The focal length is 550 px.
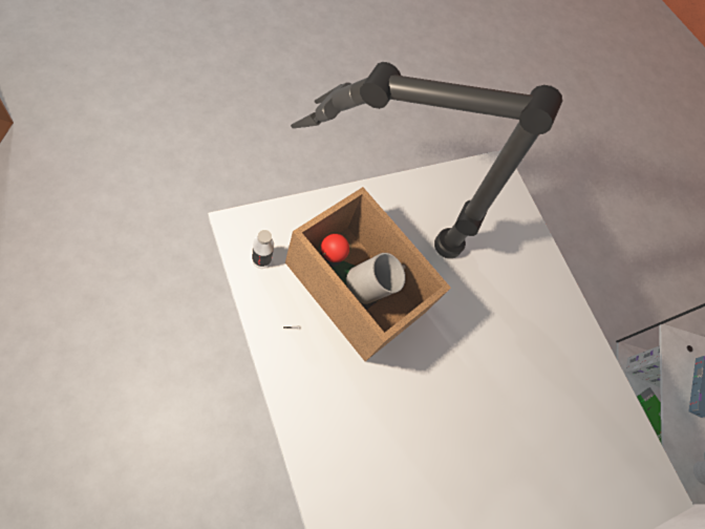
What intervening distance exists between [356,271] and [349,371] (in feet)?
0.748

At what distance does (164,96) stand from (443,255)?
54.50 inches

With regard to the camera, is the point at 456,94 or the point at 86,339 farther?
the point at 86,339

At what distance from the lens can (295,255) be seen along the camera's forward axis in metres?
1.220

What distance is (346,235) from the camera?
53.67 inches

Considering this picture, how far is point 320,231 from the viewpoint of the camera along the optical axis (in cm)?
123.9

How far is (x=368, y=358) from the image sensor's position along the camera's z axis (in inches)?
48.29

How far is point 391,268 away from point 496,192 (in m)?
0.278

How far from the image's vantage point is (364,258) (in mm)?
1348

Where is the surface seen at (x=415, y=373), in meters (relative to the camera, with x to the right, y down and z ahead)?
(0.147, 0.251, 1.261)

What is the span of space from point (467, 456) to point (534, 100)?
0.762 metres

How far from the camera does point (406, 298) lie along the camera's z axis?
4.358 feet

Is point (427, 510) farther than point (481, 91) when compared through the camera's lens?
Yes

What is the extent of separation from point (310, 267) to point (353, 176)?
105.9 cm

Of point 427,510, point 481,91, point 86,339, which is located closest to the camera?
point 481,91

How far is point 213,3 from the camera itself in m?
2.388

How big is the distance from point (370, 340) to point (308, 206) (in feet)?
1.351

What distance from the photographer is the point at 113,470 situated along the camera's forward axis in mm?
1605

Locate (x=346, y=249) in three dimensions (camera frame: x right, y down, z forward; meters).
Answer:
(-0.013, -0.034, 1.221)

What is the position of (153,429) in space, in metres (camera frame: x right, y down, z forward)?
(-0.603, 0.501, 1.670)

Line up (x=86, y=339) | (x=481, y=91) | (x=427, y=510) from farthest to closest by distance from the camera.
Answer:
(x=86, y=339)
(x=427, y=510)
(x=481, y=91)

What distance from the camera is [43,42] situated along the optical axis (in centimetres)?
213.3
